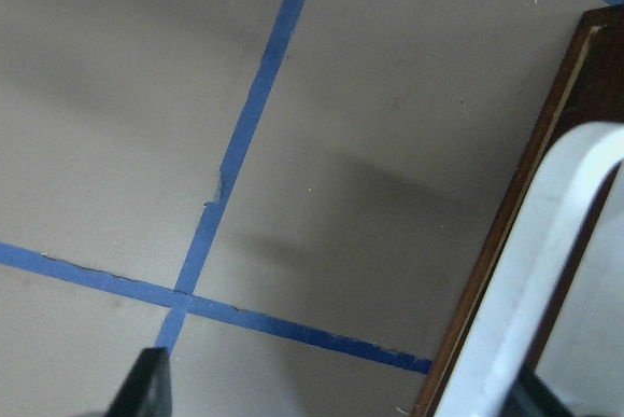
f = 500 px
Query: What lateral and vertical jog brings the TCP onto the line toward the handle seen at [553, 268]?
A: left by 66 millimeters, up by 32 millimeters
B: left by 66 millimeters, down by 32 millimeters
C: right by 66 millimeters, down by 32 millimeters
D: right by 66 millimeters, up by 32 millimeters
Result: D
